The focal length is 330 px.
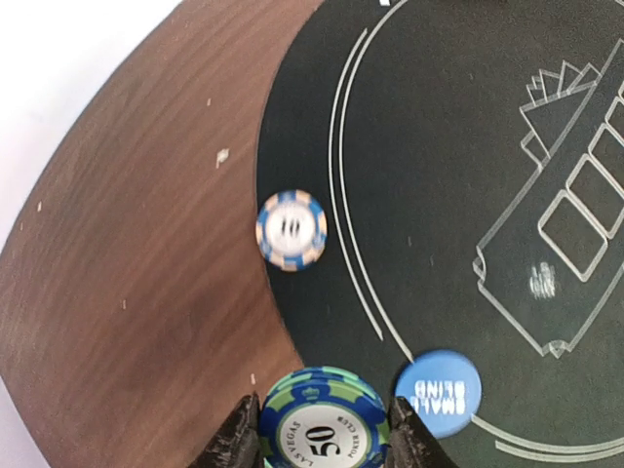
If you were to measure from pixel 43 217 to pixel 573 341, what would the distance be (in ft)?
1.415

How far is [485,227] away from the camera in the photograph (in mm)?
168

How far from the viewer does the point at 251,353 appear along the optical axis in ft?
0.604

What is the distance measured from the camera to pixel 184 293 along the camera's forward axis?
0.645 ft

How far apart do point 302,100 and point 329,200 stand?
0.070 m

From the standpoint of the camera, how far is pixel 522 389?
151 mm

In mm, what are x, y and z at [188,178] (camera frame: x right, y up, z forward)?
(-89, 44, 207)

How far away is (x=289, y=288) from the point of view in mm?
182

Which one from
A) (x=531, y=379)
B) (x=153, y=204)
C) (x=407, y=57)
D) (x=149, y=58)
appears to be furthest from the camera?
(x=149, y=58)

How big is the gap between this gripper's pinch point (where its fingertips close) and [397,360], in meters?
0.085

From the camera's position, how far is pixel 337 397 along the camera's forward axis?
0.083m

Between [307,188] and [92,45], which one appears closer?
[307,188]

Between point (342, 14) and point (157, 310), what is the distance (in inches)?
9.80

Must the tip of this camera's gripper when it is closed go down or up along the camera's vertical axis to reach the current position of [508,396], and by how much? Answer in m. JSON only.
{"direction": "down", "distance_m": 0.034}

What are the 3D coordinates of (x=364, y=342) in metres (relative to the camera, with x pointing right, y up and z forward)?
(0.024, -0.053, 0.171)

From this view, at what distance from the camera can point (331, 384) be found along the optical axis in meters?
0.083

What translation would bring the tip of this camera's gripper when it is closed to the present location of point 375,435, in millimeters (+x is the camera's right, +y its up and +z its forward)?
(15, -1, -11)

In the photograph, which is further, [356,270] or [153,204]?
[153,204]

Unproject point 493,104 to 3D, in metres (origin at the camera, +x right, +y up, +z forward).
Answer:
(0.109, 0.088, 0.175)

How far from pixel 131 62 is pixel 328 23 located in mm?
186

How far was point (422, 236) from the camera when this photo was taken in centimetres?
17.3

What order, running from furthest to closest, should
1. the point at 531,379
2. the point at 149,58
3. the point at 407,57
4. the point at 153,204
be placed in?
1. the point at 149,58
2. the point at 153,204
3. the point at 407,57
4. the point at 531,379

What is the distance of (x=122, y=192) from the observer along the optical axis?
218 millimetres

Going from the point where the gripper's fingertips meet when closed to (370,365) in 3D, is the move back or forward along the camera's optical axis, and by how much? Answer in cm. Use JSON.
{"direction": "forward", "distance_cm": 7.6}

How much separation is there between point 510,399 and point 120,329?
260mm

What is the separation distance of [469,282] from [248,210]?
0.135 m

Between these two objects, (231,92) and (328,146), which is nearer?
(328,146)
